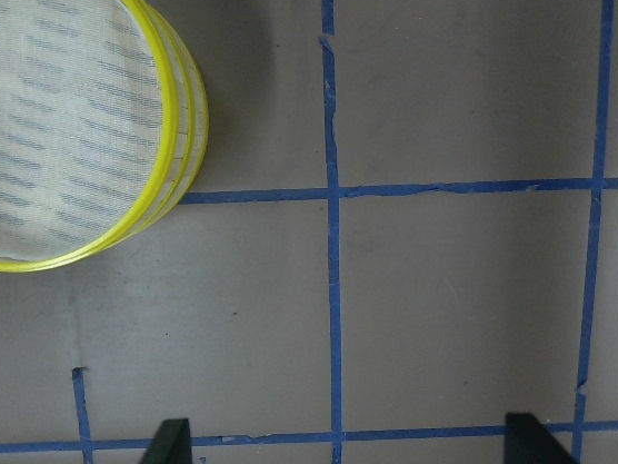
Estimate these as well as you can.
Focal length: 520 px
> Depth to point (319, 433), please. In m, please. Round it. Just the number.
0.50
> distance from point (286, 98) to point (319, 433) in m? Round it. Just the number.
0.32
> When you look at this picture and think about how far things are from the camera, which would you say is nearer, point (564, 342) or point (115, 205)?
point (115, 205)
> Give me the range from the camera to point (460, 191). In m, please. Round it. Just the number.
0.46
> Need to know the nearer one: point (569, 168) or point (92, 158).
point (92, 158)
